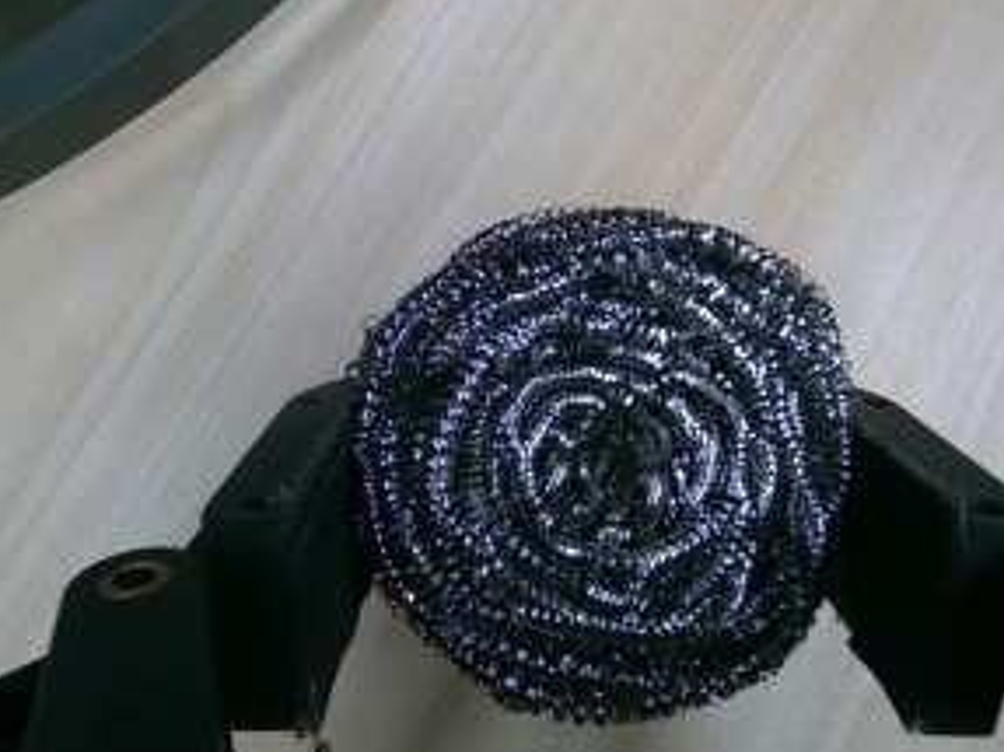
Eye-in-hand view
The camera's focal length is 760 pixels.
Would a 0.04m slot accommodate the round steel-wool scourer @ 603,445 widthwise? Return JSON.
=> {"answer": false}
